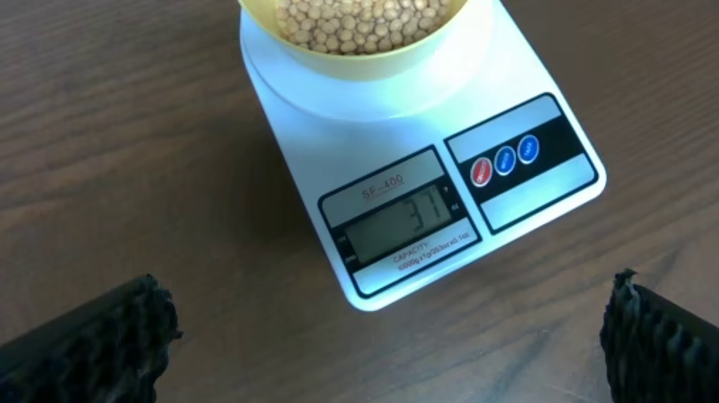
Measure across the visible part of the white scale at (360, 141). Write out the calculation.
True size ≈ 15.0 cm
Edges: (291, 171), (531, 51)
Size in pixels = √((531 - 291)² + (171 - 51)²) = 268 px
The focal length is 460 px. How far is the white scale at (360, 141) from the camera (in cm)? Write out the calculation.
Depth = focal length × true size / size in pixels = 460 × 15.0 / 268 = 25.7 cm
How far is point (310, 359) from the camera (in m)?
0.227
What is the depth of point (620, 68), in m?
0.285
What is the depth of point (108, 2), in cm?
30.0
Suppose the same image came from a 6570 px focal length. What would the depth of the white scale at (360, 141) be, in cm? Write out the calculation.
Depth = focal length × true size / size in pixels = 6570 × 15.0 / 268 = 367.7 cm
